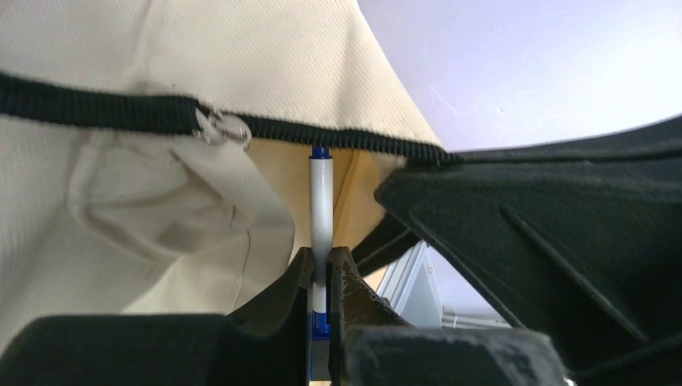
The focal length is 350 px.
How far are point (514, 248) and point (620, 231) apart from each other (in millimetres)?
26

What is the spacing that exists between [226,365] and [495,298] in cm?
8.9

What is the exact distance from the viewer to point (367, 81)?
10.0 centimetres

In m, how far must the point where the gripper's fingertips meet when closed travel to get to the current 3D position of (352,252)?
0.012

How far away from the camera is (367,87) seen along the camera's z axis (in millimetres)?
99

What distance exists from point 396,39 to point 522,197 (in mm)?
472

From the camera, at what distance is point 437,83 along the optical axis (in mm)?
516

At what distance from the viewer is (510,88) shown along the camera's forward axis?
47.8cm

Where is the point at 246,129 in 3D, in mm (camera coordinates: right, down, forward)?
(-27, -18, 95)

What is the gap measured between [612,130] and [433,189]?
0.490 meters

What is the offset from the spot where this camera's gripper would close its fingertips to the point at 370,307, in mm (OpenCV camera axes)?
(13, 1, -66)

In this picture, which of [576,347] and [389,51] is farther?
[389,51]

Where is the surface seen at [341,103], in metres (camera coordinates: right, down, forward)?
(-0.001, -0.026, 0.098)

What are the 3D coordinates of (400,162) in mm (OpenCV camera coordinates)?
(16, -10, 105)

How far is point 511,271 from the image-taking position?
0.336ft

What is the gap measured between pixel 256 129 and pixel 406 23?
46.5cm

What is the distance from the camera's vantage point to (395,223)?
12.8cm

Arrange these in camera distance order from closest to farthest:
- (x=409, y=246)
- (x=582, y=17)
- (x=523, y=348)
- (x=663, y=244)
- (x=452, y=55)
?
(x=523, y=348) → (x=663, y=244) → (x=409, y=246) → (x=582, y=17) → (x=452, y=55)

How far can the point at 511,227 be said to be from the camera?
3.83 inches

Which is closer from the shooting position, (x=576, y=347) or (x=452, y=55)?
(x=576, y=347)

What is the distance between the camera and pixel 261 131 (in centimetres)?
9.5

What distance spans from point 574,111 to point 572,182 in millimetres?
463

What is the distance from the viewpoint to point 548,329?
0.102 meters

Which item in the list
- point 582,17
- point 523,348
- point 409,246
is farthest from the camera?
point 582,17

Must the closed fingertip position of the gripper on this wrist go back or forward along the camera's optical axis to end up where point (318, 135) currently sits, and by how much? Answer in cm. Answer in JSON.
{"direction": "back", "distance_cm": 5.3}

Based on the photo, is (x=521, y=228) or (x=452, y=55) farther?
(x=452, y=55)

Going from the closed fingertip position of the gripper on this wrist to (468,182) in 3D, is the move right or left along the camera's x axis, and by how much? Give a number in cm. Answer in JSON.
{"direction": "right", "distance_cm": 4.1}
